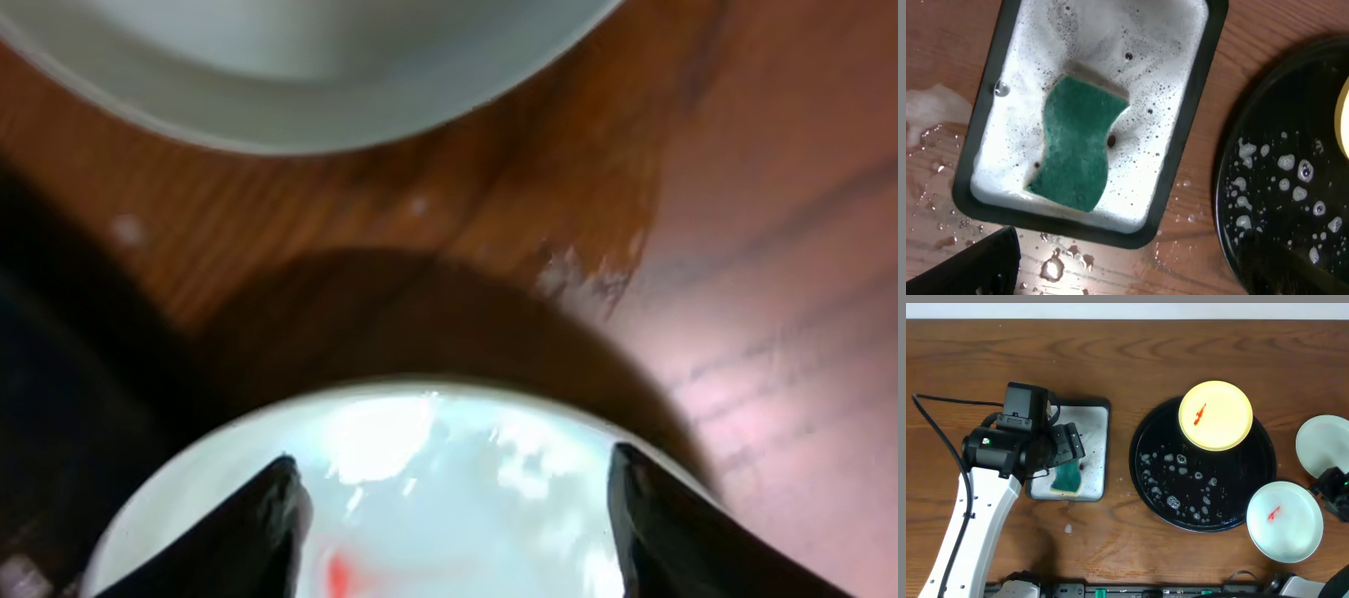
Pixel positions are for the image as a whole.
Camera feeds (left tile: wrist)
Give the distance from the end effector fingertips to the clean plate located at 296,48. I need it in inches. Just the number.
4.0
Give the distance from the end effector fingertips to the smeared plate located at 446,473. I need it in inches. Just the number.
2.1
